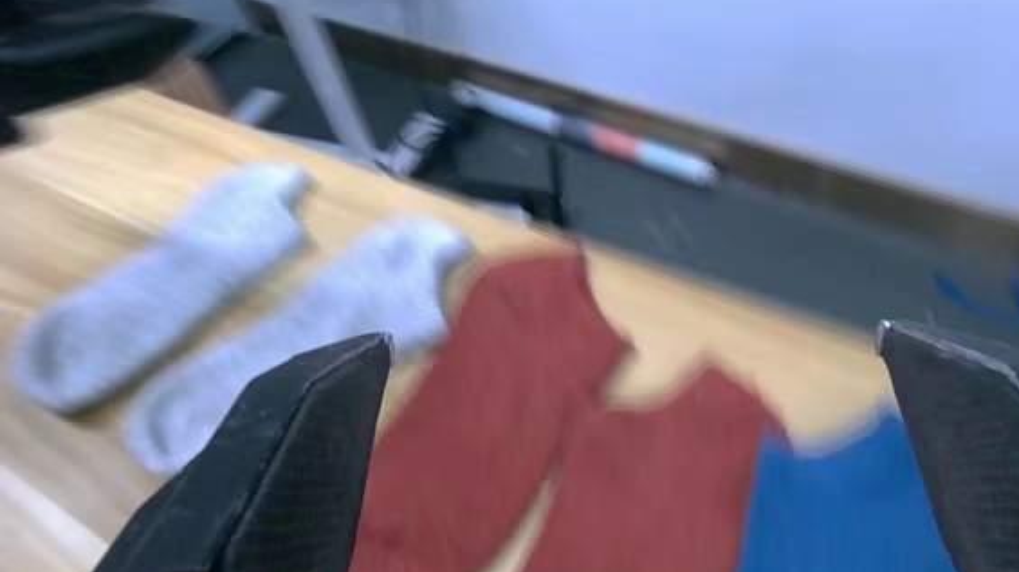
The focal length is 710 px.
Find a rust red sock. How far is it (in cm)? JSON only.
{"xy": [462, 459], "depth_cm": 29.4}
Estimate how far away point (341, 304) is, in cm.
36.4
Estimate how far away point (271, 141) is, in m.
0.468
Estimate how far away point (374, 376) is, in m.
0.097
